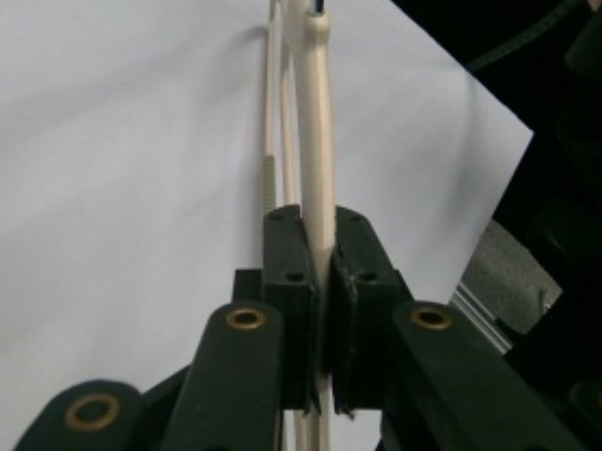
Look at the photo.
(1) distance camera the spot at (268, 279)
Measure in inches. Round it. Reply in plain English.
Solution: The range from the camera to the spot at (268, 279) is 3in.
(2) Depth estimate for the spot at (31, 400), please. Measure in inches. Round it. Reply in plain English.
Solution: The camera sees the spot at (31, 400) at a depth of 5in.
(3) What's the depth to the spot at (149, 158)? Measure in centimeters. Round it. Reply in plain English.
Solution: In camera coordinates, the spot at (149, 158) has a depth of 20cm.
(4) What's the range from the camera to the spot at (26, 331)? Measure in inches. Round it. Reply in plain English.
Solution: The distance between the lens and the spot at (26, 331) is 6in.
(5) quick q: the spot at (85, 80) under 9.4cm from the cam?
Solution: No.
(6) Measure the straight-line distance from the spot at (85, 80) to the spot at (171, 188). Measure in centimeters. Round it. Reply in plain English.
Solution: The spot at (85, 80) and the spot at (171, 188) are 7cm apart.
